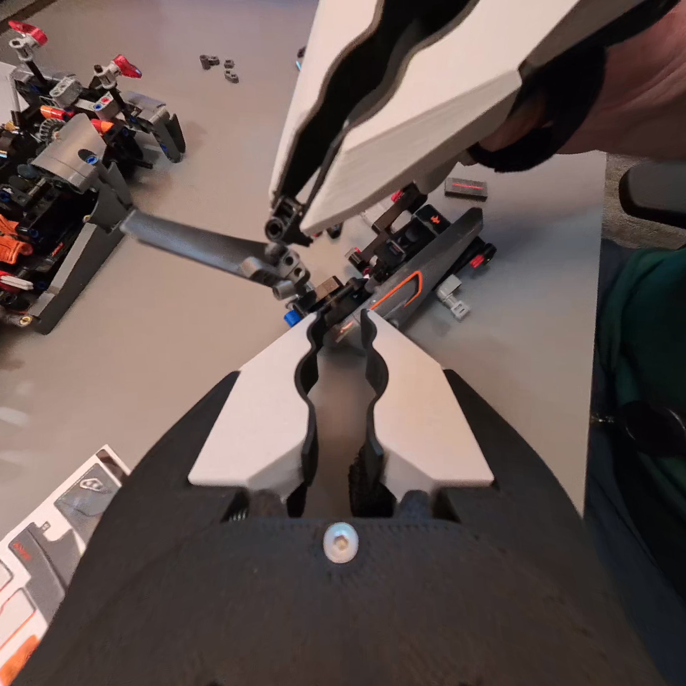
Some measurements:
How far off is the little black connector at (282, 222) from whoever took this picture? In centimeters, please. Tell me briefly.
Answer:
8.7 cm.
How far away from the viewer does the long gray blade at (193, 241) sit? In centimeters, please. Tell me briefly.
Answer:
The long gray blade at (193, 241) sits about 9.4 cm away.
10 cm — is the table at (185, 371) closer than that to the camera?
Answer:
No.
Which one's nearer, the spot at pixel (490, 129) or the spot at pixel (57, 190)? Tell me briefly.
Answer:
The spot at pixel (490, 129), I think.
